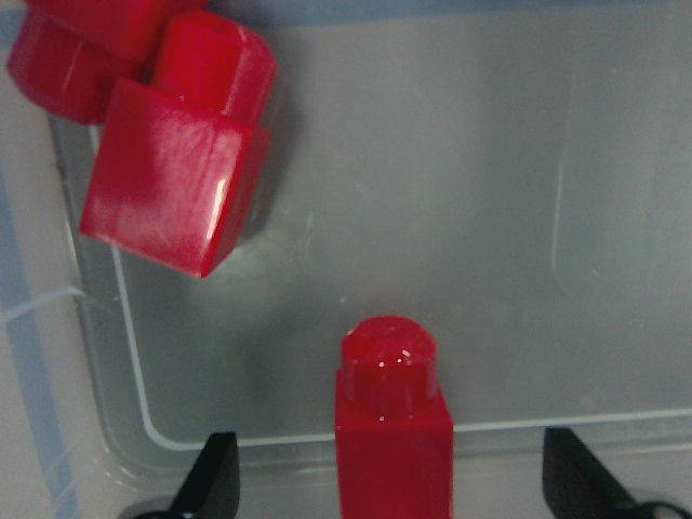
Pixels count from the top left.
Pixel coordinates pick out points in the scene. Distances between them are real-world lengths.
**Question:** Between point column 79, row 275 and point column 522, row 257, what's the distance? Use a full sentence.
**Answer:** The 3D distance between point column 79, row 275 and point column 522, row 257 comes to 15 centimeters.

**Question:** ok so point column 606, row 413 and point column 364, row 70, which one is further away from the camera in this shot
Use a full sentence.
**Answer:** Between point column 606, row 413 and point column 364, row 70, the greater distance from the camera belongs to point column 606, row 413.

**Question:** From this vantage point, how far off is point column 522, row 257? Use a full sentence.
**Answer:** The camera sees point column 522, row 257 at a depth of 17 centimeters.

**Question:** quick q: point column 430, row 61 under 37 centimeters from the cam?
**Answer:** Yes

